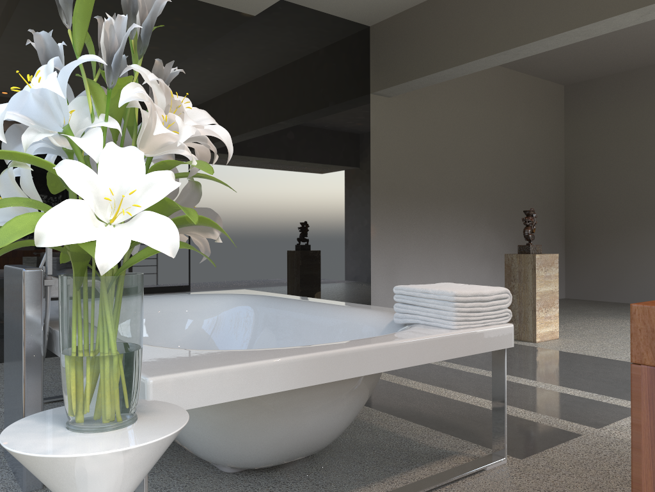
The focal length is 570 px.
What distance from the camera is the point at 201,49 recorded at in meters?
4.67

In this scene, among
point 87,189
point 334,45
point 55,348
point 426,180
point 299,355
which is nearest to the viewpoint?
point 87,189

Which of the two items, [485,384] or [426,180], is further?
[426,180]

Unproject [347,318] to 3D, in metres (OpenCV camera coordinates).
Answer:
(0.09, 0.34, 2.49)

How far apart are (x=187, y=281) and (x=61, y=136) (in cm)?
378

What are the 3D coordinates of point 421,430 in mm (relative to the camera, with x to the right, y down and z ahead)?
(396, 804, 2397)

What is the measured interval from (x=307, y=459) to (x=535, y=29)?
3.66 m

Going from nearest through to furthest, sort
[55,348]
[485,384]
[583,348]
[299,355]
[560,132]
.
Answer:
[299,355]
[55,348]
[485,384]
[583,348]
[560,132]

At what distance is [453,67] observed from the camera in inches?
194

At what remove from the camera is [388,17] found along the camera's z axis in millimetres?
5573

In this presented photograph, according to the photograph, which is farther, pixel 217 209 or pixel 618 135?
pixel 618 135

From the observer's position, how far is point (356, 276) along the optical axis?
567 centimetres

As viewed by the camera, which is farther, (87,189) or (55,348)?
(55,348)

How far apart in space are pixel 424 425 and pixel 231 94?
3365 millimetres

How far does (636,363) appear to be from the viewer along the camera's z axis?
80 cm

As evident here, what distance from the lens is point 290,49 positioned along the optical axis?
17.1 ft

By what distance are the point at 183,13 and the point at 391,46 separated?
203 centimetres

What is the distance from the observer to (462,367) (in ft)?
11.8

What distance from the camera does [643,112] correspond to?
23.5 feet

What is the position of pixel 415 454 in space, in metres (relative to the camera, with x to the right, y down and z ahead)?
(0.33, 0.80, 2.13)

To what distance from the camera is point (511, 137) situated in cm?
725

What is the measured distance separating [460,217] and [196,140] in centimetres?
586

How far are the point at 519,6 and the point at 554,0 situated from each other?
30 centimetres
